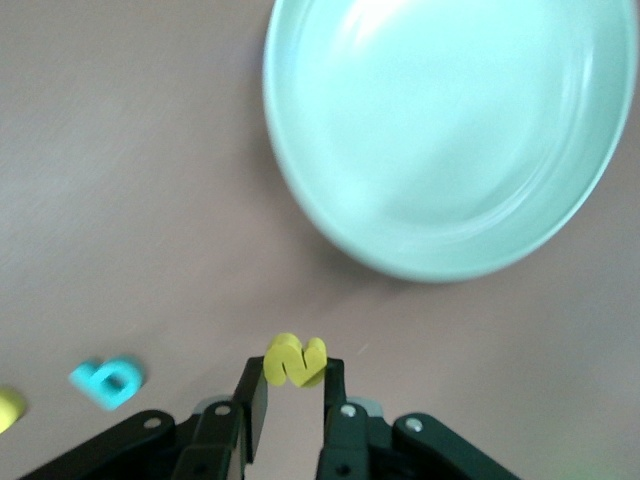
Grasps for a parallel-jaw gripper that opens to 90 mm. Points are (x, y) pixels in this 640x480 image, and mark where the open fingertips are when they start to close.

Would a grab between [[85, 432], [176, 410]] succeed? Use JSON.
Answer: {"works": false, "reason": "misses"}

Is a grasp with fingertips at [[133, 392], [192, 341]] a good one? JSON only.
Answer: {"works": false, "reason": "finger_hits_object"}

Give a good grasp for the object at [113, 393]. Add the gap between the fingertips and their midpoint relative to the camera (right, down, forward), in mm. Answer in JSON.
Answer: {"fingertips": [[83, 399], [141, 345]], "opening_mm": 46, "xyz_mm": [-118, 74, 216]}

